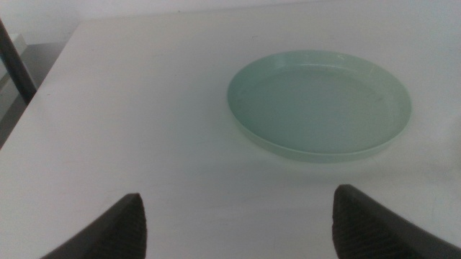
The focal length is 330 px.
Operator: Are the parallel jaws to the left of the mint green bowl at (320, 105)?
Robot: yes
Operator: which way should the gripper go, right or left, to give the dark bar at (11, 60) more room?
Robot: right
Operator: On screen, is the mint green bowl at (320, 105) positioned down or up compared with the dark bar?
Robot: down
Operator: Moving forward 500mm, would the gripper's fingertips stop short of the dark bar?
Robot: no
